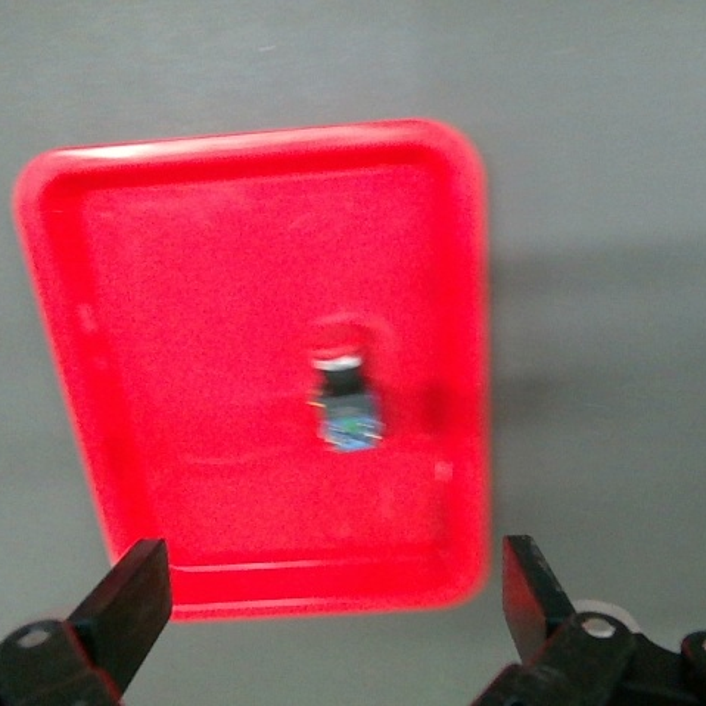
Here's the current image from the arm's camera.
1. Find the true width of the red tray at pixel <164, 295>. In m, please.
0.270 meters.
